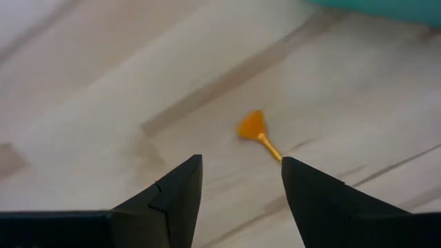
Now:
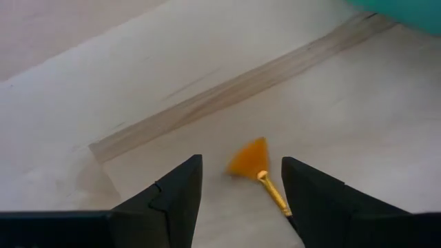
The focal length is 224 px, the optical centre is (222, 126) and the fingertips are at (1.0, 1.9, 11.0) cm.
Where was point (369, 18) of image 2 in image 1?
[328, 12]
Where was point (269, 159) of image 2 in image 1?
[265, 124]
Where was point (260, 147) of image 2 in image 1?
[258, 116]
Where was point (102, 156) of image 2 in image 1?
[150, 132]
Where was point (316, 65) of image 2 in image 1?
[294, 51]
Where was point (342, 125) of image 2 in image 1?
[318, 95]
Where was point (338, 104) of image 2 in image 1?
[312, 80]
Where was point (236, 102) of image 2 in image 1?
[238, 85]
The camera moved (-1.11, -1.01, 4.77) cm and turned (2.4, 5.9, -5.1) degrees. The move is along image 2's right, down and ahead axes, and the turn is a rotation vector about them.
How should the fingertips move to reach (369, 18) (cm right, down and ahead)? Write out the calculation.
Same point in image 1: (328, 12)
Lens distortion: small
Corrected for the turn = (328, 12) rotated by (-2.4, -5.9, 5.1) degrees = (308, 36)
Parallax in x = 308 - 369 = -61 px
Pixels from centre = 308 - 222 = 86 px
Depth = (focal length · move right - pixels from centre · move ahead) / parallax = (224 · (-1.11) - 86 · 4.77) / (-61) = (-248.64 - 410.22) / (-61) = -658.86 / (-61) = 10.8 cm
Right of the camera = (x - centre x) · depth / focal length = (369 - 222) · 10.8 / 224 = 7.1 cm
Down from the camera = (y - centre y) · depth / focal length = (18 - 126) · 10.8 / 224 = -5.2 cm
Offset = (right, down, depth) - fingertips = (7.1, -5.2, 10.8) - (1.0, 1.9, 11.0) = (6.1, -7.1, -0.2) cm
Between the fingers? no
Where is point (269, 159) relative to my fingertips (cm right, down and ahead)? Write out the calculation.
Same point in image 1: (265, 124)
Lens distortion: small
Corrected for the turn = (265, 124) rotated by (-2.4, -5.9, 5.1) degrees = (241, 136)
Parallax in x = 241 - 269 = -28 px
Pixels from centre = 241 - 222 = 19 px
Depth = (focal length · move right - pixels from centre · move ahead) / parallax = (224 · (-1.11) - 19 · 4.77) / (-28) = (-248.64 - 90.63) / (-28) = -339.27 / (-28) = 12.1 cm
Right of the camera = (x - centre x) · depth / focal length = (269 - 222) · 12.1 / 224 = 2.5 cm
Down from the camera = (y - centre y) · depth / focal length = (159 - 126) · 12.1 / 224 = 1.8 cm
Offset = (right, down, depth) - fingertips = (2.5, 1.8, 12.1) - (1.0, 1.9, 11.0) = (1.5, -0.1, 1.1) cm
Between the fingers? maybe
